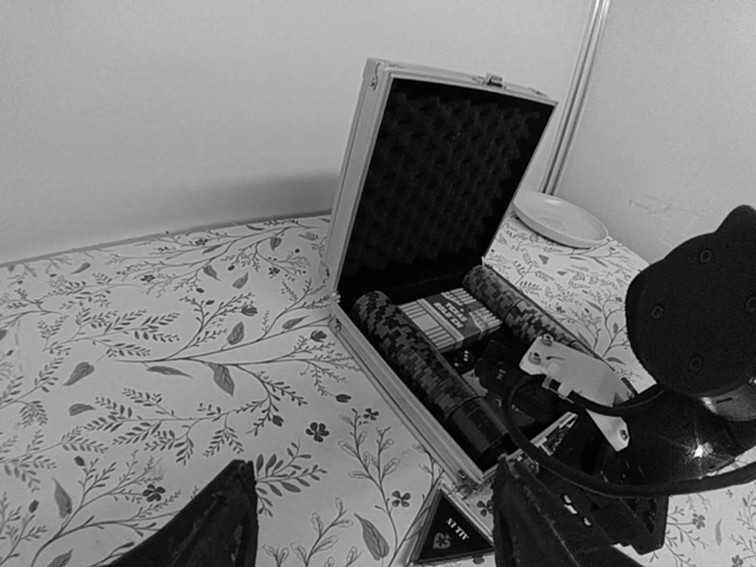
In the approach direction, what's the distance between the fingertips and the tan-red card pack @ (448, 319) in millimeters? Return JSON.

{"value_mm": 263}

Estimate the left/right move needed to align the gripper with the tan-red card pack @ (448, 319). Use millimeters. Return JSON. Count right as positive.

{"right_mm": 69}

